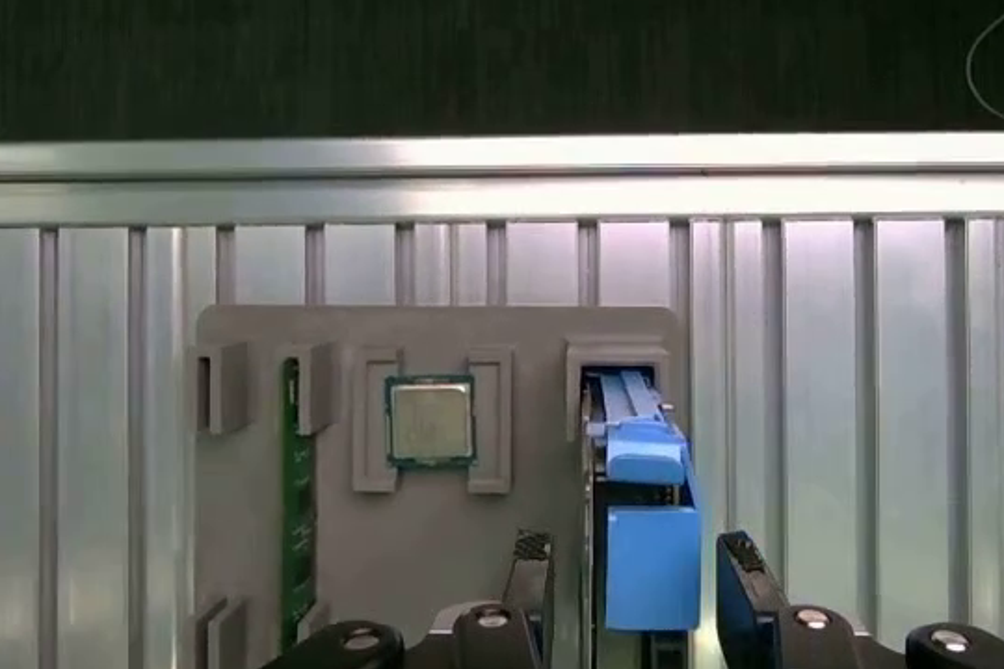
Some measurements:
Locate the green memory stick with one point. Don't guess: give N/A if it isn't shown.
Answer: (294, 482)
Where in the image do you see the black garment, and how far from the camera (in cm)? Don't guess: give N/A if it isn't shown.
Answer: N/A
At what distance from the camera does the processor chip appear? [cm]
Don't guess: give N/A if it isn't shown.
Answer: 29.7 centimetres
